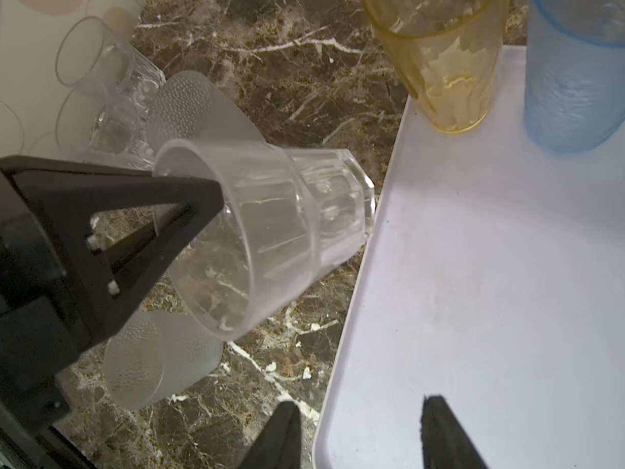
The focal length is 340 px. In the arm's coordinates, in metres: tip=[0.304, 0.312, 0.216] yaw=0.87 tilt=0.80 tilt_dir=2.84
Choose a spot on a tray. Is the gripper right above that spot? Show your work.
Tray: pixel (573, 291)
Where the gripper would land: (450, 350)
Error right in the picture ≈ 0.091 m
Error up in the picture ≈ 0.041 m
Picture right, in the arm's axes = (cos(yaw), sin(yaw)) = (cos(0.87), sin(0.87)) = (0.645, 0.764)
Picture up, in the arm's axes = (-sin(yaw), cos(yaw)) = (-0.764, 0.645)
Move = error right · picture right + error up · picture up = 0.091 · (0.645, 0.764) + 0.041 · (-0.764, 0.645) = (0.027, 0.096) m
Goal = tip + move = (0.304, 0.312) + (0.027, 0.096) = (0.331, 0.408) m
Length of the move = √(0.027² + 0.096²) = 0.100 m
Lined up (within 0.02 m)? 0.100 ≥ 0.02, so no
